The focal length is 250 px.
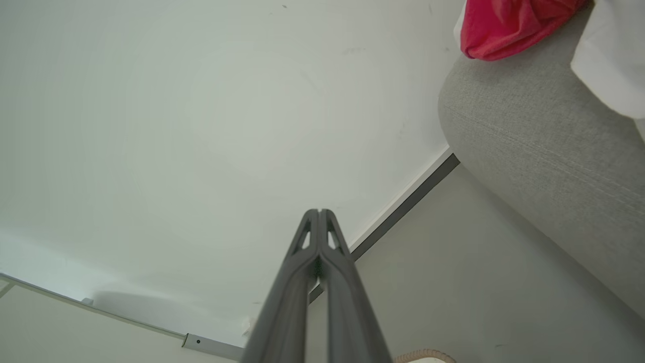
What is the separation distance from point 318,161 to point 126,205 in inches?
22.68

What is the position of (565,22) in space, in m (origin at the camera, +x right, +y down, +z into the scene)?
(0.208, -0.152, 0.196)

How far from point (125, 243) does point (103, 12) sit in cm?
64.0

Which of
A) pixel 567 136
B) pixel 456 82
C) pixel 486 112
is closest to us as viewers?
pixel 567 136

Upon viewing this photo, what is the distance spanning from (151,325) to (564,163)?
109.5 cm

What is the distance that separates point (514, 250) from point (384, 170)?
353mm

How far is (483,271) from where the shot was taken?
0.513m

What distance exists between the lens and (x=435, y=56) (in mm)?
549

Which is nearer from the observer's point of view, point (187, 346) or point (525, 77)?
point (525, 77)

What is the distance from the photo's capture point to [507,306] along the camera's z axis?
17.55 inches

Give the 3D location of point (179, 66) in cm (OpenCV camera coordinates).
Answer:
(-31.1, -29.2, 53.1)

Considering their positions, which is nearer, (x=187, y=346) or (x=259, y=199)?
(x=259, y=199)

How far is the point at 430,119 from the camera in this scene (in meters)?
0.629

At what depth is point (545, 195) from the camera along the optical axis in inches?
8.47

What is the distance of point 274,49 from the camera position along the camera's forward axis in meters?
0.525

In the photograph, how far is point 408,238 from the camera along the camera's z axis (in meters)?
0.739

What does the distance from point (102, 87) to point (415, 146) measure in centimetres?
76.8

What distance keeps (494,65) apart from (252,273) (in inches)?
34.21

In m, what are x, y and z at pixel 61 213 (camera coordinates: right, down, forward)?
(-0.780, 0.037, 0.706)

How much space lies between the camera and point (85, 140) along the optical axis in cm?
59.9

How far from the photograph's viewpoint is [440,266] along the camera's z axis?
60.5 cm

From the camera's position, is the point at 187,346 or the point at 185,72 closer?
the point at 185,72

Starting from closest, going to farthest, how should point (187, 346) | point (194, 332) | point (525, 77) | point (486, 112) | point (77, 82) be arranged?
point (525, 77) < point (486, 112) < point (77, 82) < point (187, 346) < point (194, 332)
